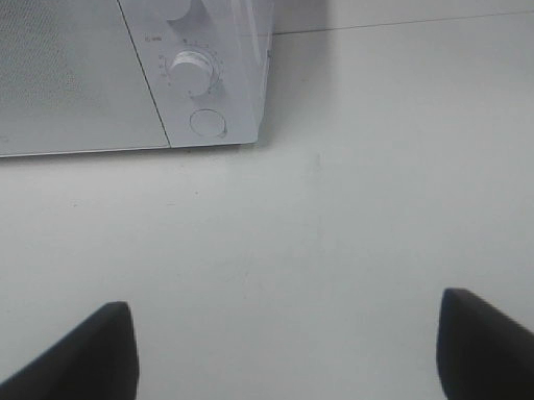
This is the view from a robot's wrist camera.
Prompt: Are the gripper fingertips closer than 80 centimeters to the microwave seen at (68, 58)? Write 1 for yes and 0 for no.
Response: 1

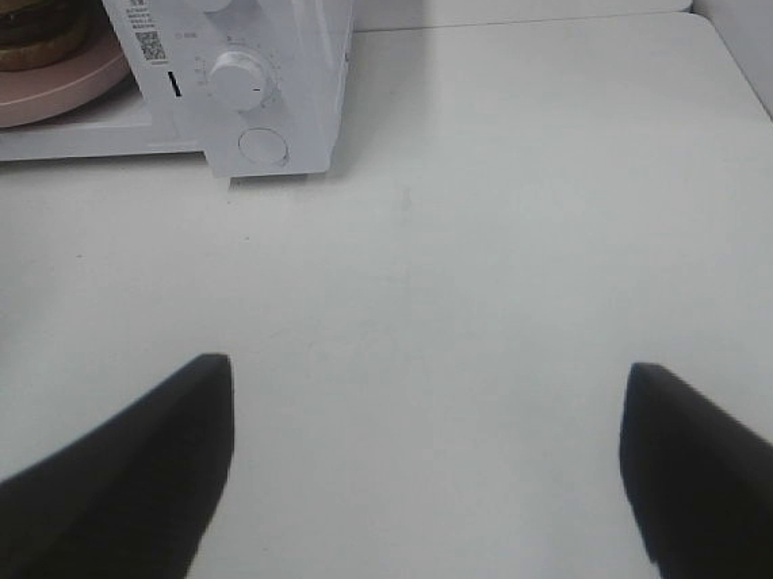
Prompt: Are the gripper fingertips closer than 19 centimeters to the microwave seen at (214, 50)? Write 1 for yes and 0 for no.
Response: 0

